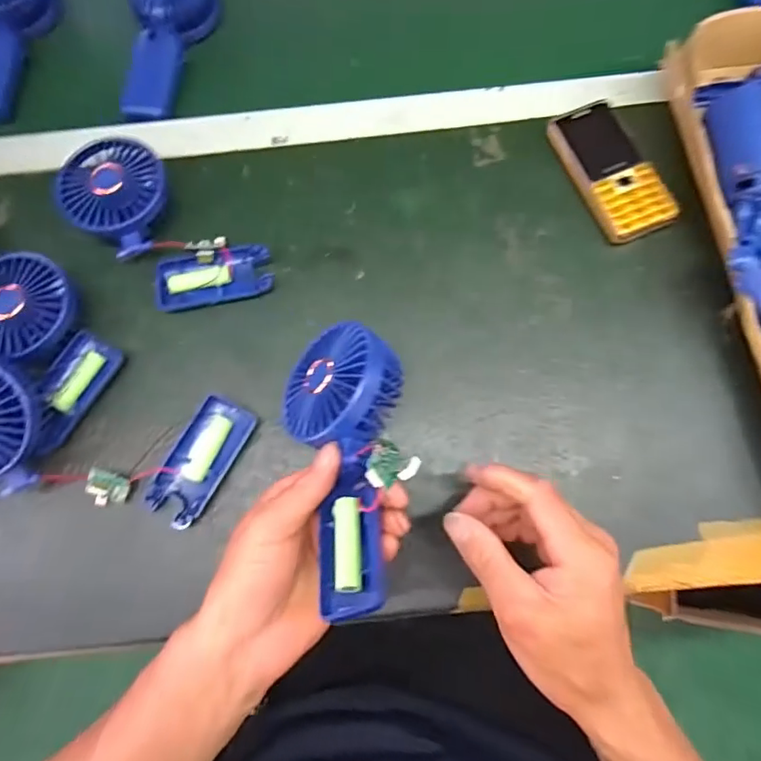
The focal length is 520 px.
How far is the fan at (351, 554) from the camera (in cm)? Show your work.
Edge pixels: (353, 321), (328, 623)
True size ≈ 18.5 cm
Size in the image = √((353 − 328)² + (623 − 321)²) = 303 px
Distance from the camera = focal length × true size / size in the image = 520 × 18.5 / 303 = 31.7 cm
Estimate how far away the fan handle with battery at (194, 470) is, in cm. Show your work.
Edge pixels: (246, 408), (172, 526)
True size ≈ 10.5 cm
Size in the image = √((246 − 172)² + (526 − 408)²) = 139 px
Distance from the camera = focal length × true size / size in the image = 520 × 10.5 / 139 = 39.3 cm
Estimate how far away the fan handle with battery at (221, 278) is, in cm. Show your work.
Edge pixels: (155, 296), (273, 274)
True size ≈ 10.0 cm
Size in the image = √((273 − 155)² + (296 − 274)²) = 120 px
Distance from the camera = focal length × true size / size in the image = 520 × 10.0 / 120 = 43.3 cm
